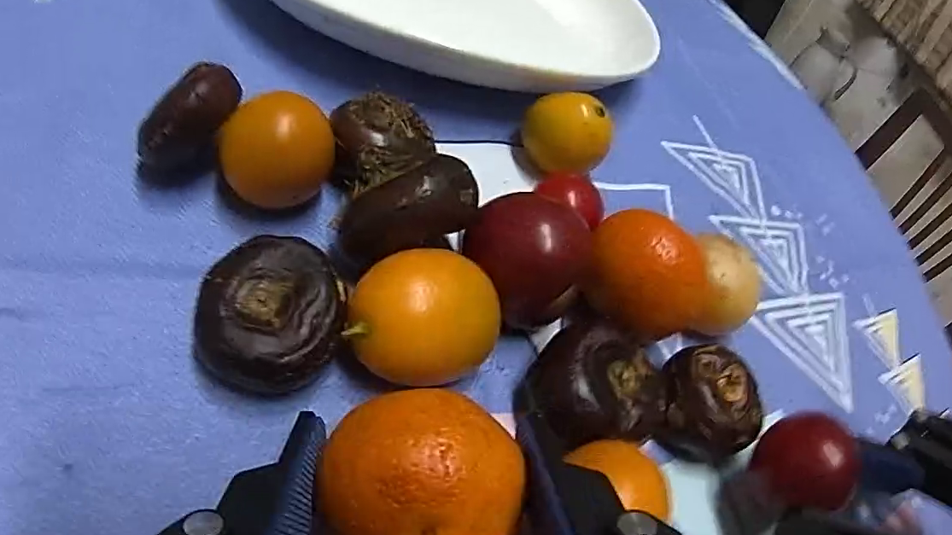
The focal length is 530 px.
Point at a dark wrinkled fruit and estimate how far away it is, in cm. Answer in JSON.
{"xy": [271, 303], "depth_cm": 12.5}
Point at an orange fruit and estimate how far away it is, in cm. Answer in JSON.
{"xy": [423, 476], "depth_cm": 9.2}
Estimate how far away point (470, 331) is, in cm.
12.8
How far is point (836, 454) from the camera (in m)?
0.114
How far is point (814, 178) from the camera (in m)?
0.299
